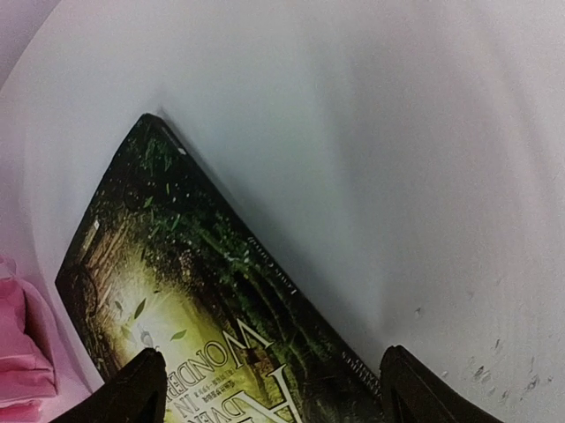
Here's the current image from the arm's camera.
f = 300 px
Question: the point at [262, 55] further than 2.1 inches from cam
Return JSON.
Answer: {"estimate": true}

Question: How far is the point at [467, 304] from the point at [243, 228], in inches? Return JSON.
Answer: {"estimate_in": 3.5}

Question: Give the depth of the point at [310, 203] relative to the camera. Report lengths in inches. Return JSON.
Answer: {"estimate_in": 4.6}

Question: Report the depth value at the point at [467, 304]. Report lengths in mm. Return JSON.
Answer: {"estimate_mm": 91}

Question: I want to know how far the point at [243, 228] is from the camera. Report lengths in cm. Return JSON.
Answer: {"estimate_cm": 11.7}

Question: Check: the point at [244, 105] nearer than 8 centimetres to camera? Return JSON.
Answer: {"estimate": false}

